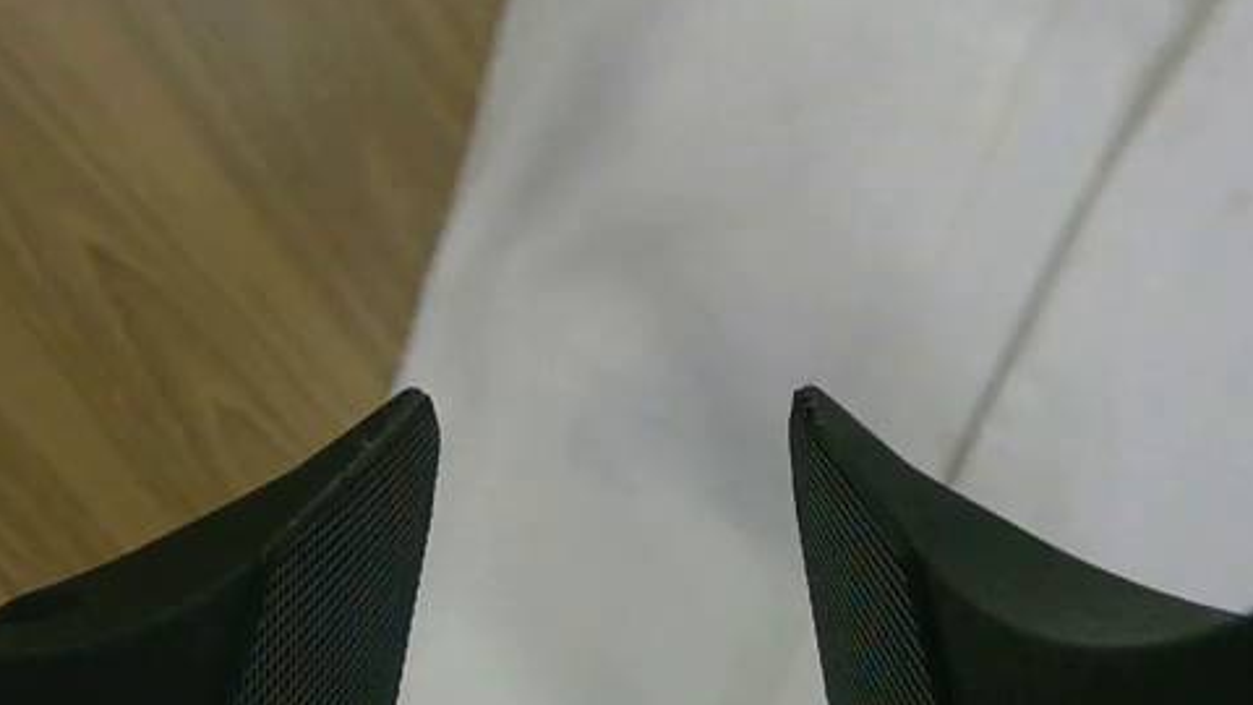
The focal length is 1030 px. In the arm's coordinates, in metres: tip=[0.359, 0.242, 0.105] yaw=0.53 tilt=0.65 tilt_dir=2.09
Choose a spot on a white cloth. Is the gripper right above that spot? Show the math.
White cloth: pixel (988, 63)
Going straight down, the gripper lands at: (618, 282)
Gap right in the picture: about 0.080 m
Gap up in the picture: about 0.047 m
Picture right, in the arm's axes = (cos(yaw), sin(yaw)) = (cos(0.53), sin(0.53)) = (0.863, 0.506)
Picture up, in the arm's axes = (-sin(yaw), cos(yaw)) = (-0.506, 0.863)
Move = gap right * picture right + gap up * picture up = 0.080 * (0.863, 0.506) + 0.047 * (-0.506, 0.863) = (0.045, 0.081) m
Goal = tip + move = (0.359, 0.242) + (0.045, 0.081) = (0.404, 0.323) m
Length of the move = sqrt(0.045^2 + 0.081^2) = 0.093 m
Lined up (within 0.02 m)? 0.093 >= 0.02, so no
